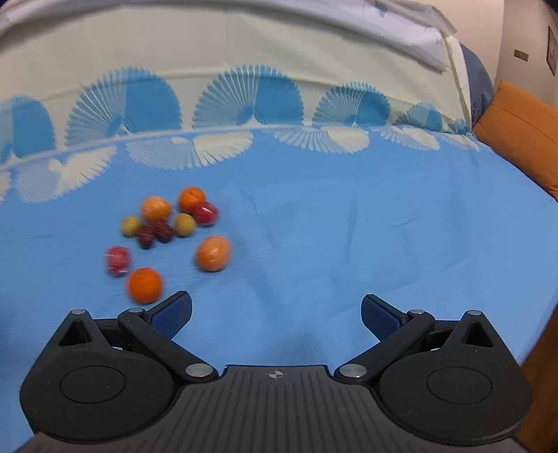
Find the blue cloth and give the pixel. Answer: [349, 227]
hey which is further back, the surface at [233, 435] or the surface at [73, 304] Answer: The surface at [73, 304].
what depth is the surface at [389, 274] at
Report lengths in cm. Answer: About 27.3 cm.
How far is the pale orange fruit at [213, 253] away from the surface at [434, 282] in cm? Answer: About 25.2 cm.
